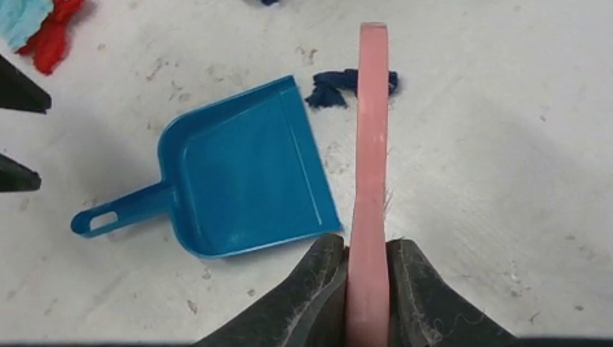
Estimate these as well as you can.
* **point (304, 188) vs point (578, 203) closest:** Point (578, 203).
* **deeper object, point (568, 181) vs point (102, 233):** Point (102, 233).
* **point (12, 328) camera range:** 449 mm.
